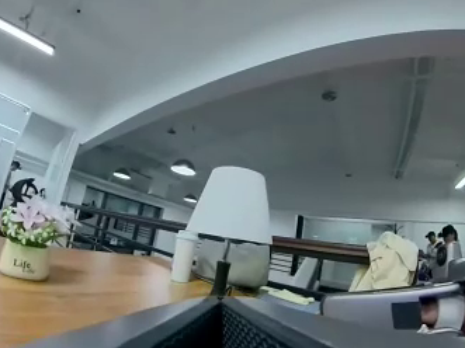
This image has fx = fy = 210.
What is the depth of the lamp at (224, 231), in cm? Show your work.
True size ≈ 15.5 cm
Opposite edges: (199, 234), (269, 227)
Apparent size = √((269 - 199)² + (234 - 227)²) = 70 px
Distance = focal length × true size / apparent size = 210 × 15.5 / 70 = 46.5 cm
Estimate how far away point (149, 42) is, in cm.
289.2
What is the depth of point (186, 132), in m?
4.646
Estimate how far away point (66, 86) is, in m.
3.086
